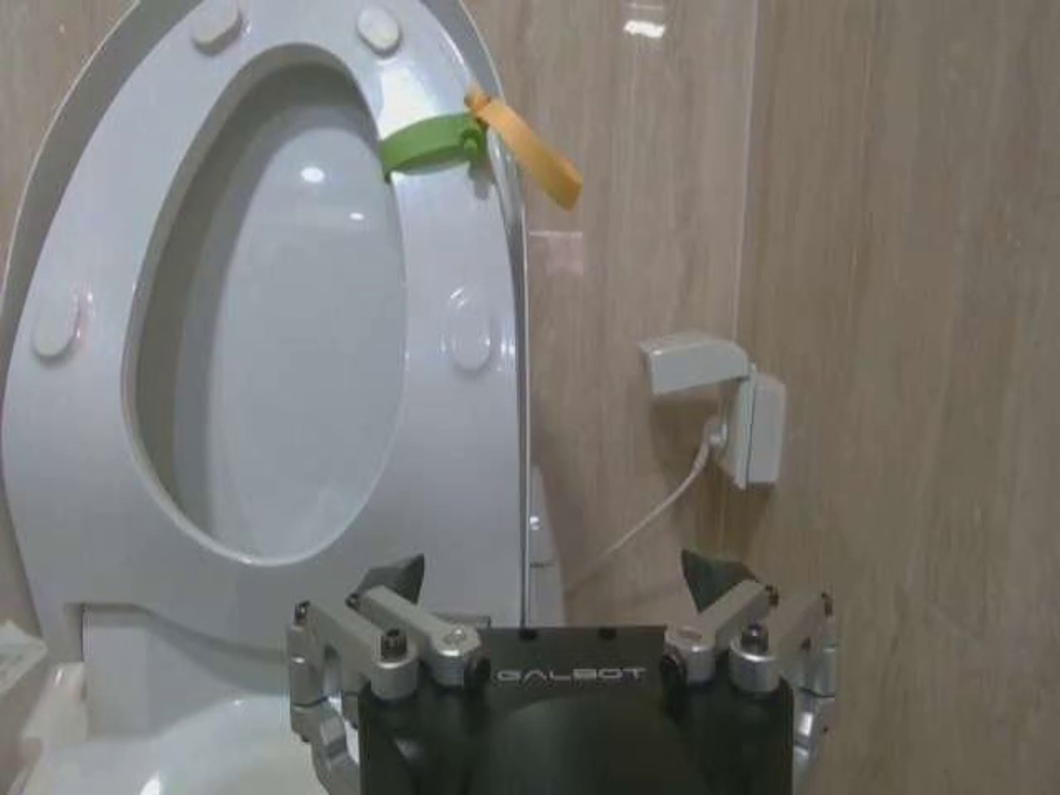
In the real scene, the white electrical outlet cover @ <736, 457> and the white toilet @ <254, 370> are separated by 18.8 in, point to point.
